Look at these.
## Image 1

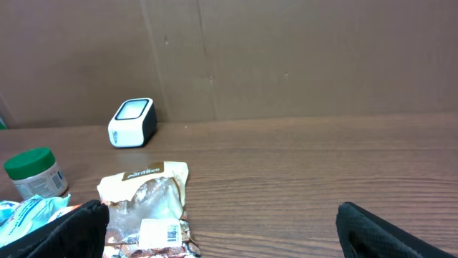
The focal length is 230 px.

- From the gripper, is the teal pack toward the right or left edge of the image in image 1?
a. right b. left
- b.
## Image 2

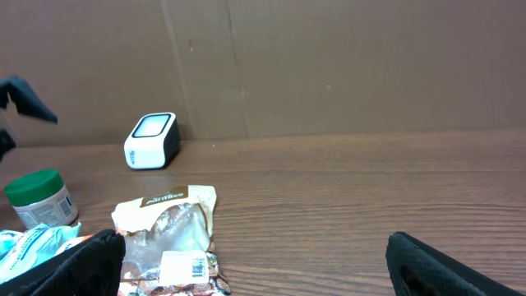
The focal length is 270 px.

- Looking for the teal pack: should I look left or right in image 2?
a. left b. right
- a.
